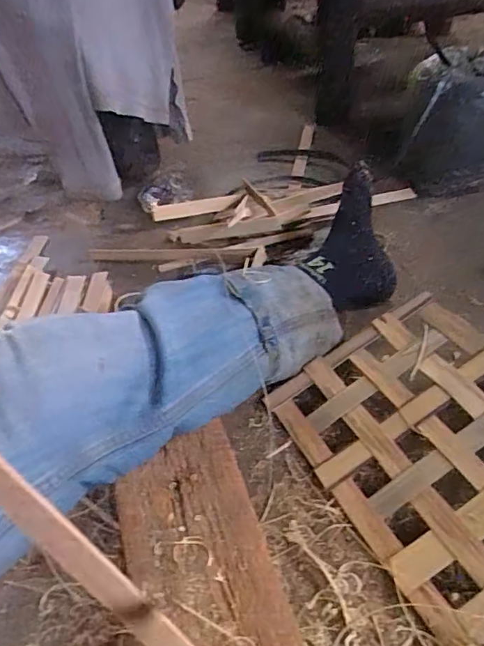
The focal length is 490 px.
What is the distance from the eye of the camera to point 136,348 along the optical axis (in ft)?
1.420

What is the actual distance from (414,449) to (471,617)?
144mm

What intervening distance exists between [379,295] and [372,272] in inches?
1.28

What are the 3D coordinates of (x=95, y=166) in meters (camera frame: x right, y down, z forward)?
(-0.202, -0.215, 0.690)

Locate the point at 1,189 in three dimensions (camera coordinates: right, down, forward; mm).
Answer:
(-504, -277, 1052)

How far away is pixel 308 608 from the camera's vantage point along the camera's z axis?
0.389m

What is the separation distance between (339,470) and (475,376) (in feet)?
0.543

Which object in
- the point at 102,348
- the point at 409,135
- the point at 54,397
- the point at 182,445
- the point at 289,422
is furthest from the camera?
the point at 409,135

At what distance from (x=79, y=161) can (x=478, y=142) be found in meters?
0.609

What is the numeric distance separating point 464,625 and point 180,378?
297 millimetres

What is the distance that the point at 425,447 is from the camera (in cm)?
45.6

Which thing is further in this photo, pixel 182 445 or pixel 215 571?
pixel 182 445

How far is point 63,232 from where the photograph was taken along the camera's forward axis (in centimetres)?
89.0

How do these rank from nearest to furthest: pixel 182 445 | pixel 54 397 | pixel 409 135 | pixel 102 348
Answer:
1. pixel 54 397
2. pixel 102 348
3. pixel 182 445
4. pixel 409 135

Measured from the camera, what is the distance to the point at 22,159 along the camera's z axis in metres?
1.145

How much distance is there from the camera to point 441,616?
0.366 metres

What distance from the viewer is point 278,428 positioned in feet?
1.709

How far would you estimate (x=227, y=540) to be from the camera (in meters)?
0.395

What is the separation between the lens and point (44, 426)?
1.169 feet

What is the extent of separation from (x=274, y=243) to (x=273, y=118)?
0.504 metres

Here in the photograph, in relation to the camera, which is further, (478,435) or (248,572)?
(478,435)

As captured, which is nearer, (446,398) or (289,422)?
(446,398)

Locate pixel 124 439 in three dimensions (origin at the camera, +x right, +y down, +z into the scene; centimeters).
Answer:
(-9.5, 9.4, 39.5)
